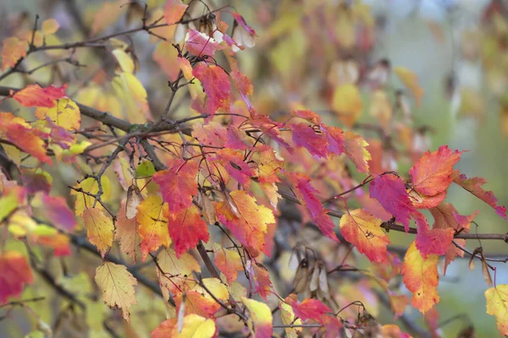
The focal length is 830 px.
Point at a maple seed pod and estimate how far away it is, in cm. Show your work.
Location: (133, 201)
Endpoints: (129, 219), (135, 185)
Apparent size = √((135 − 129)² + (219 − 185)²) = 35 px
Actual size ≈ 2.6 cm
Depth = focal length × actual size / apparent size = 830 × 2.6 / 35 = 61.7 cm
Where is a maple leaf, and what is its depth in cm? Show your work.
Location: (421, 278)
Endpoints: (413, 242), (427, 310)
Apparent size = √((427 − 413)² + (310 − 242)²) = 69 px
Actual size ≈ 5.5 cm
Depth = focal length × actual size / apparent size = 830 × 5.5 / 69 = 66.2 cm
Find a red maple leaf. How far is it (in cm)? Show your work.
Location: (393, 197)
Endpoints: (376, 175), (408, 230)
Apparent size = √((408 − 376)² + (230 − 175)²) = 64 px
Actual size ≈ 4.9 cm
Depth = focal length × actual size / apparent size = 830 × 4.9 / 64 = 63.5 cm
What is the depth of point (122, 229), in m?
0.66
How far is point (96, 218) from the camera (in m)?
0.64
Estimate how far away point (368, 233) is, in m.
0.66
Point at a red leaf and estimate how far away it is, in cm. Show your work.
Location: (312, 204)
Endpoints: (293, 172), (336, 241)
Apparent size = √((336 − 293)² + (241 − 172)²) = 81 px
Actual size ≈ 6.3 cm
Depth = focal length × actual size / apparent size = 830 × 6.3 / 81 = 64.6 cm
